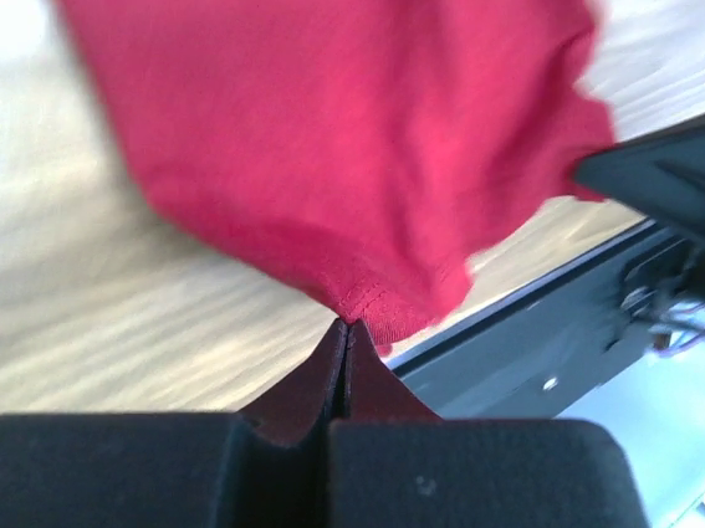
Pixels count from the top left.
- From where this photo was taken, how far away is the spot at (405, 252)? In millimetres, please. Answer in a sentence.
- Looking through the camera, the spot at (405, 252) is about 230 mm away.
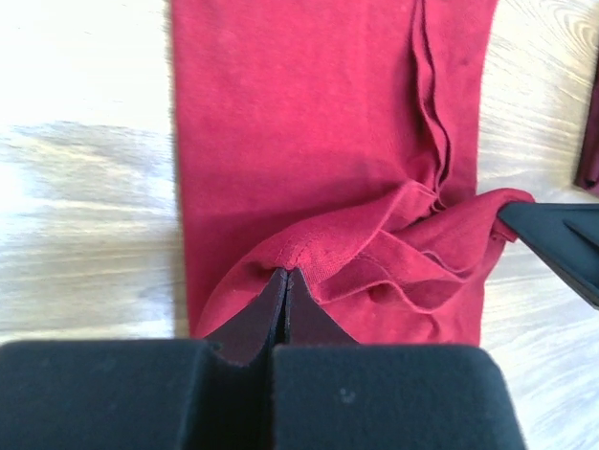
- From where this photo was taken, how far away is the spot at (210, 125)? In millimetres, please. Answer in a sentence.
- Looking through the camera, the spot at (210, 125) is about 187 mm away.
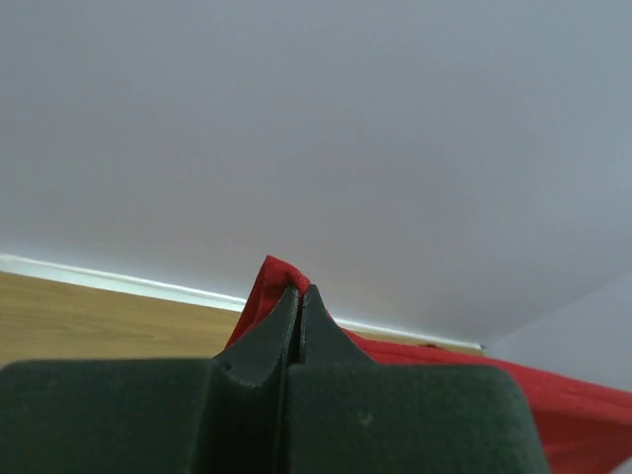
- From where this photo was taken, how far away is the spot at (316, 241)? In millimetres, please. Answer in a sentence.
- Looking through the camera, the spot at (316, 241) is about 651 mm away.
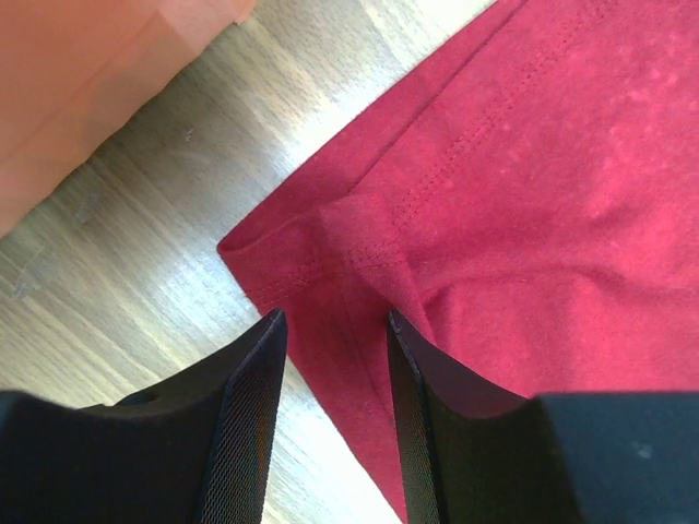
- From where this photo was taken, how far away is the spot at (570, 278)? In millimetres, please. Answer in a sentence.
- Looking through the camera, the spot at (570, 278) is about 176 mm away.
